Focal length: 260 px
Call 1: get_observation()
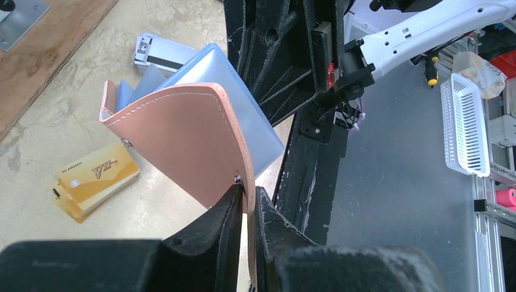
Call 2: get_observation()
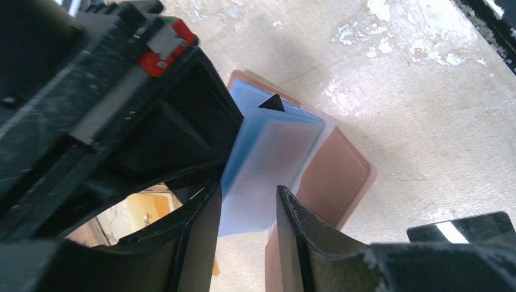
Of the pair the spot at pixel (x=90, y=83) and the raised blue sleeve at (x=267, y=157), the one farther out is the raised blue sleeve at (x=267, y=157).
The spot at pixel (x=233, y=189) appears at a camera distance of 153mm.
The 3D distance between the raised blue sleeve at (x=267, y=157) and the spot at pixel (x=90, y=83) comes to 102mm.
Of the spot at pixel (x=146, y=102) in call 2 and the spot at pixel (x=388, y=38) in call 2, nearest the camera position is the spot at pixel (x=146, y=102) in call 2.
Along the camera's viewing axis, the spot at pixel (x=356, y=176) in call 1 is 536mm out.
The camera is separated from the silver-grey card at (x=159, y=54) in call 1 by 432mm.
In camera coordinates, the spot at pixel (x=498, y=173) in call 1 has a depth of 681mm.
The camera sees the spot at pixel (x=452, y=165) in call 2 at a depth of 155mm.
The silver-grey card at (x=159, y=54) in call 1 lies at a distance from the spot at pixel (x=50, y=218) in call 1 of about 288mm.
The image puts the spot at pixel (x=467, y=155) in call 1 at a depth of 639mm.
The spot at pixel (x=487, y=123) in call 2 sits 145mm from the camera.
